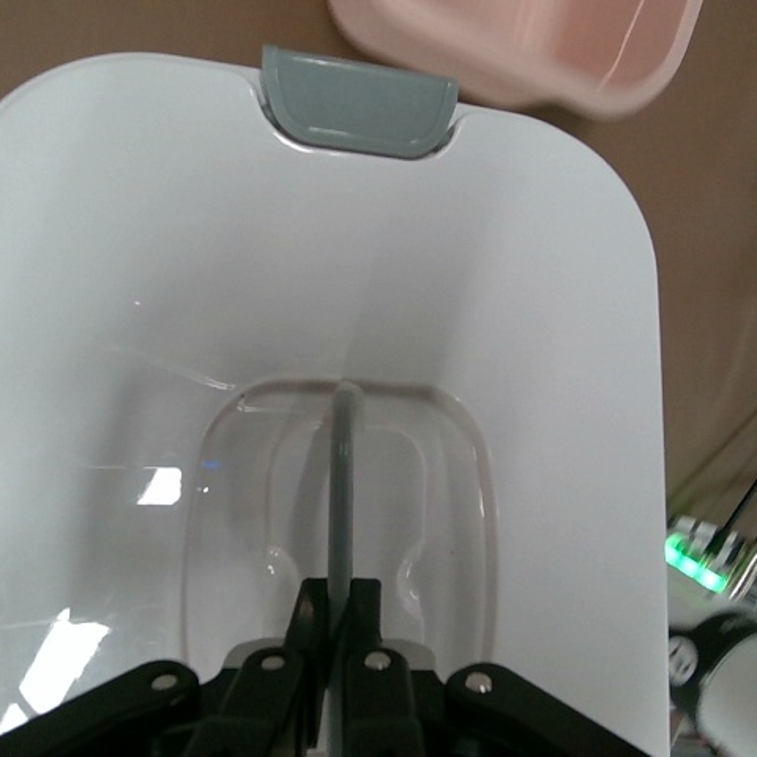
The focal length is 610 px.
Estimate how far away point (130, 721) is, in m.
0.099
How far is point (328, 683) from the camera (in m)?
0.136
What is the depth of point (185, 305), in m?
0.181
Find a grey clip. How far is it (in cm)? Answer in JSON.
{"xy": [335, 103], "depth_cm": 17.4}
